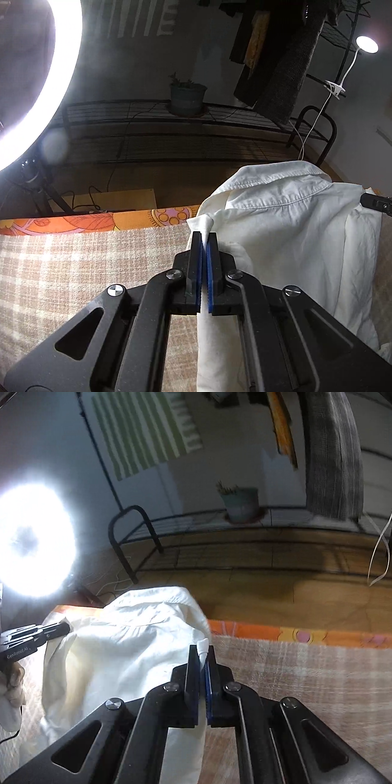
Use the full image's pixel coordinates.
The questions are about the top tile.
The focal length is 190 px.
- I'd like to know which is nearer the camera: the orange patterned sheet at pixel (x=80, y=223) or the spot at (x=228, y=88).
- The orange patterned sheet at pixel (x=80, y=223)
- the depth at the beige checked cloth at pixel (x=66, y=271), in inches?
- ~6.5 inches
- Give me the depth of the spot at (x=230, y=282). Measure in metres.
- ~0.077 metres
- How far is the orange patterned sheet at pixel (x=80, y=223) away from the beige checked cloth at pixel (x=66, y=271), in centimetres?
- ~7.2 centimetres
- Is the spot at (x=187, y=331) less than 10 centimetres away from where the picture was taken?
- Nope
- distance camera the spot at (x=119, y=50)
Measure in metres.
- ~0.705 metres
